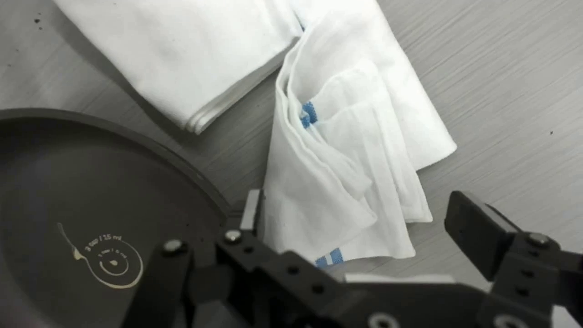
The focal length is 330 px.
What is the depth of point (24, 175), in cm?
30.0
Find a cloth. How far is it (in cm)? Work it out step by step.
Pixel: (359, 133)
Opposite edges: (274, 124), (455, 145)
Size in the image = √((455 − 274)² + (145 − 124)²) = 182 px
True size ≈ 14.3 cm
Distance = focal length × true size / size in the image = 330 × 14.3 / 182 = 25.9 cm
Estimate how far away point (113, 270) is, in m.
0.333
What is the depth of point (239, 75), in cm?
23.7
